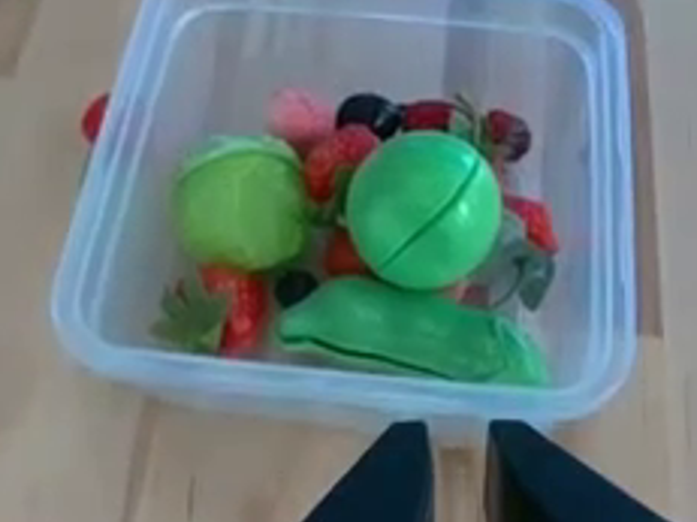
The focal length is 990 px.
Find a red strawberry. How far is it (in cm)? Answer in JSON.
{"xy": [348, 146], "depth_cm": 34.8}
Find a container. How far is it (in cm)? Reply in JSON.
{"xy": [254, 25], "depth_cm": 39.9}
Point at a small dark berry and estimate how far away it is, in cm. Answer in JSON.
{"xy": [294, 282], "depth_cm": 33.8}
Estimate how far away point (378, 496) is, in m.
0.085
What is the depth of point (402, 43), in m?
0.422
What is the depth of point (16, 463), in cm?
32.9
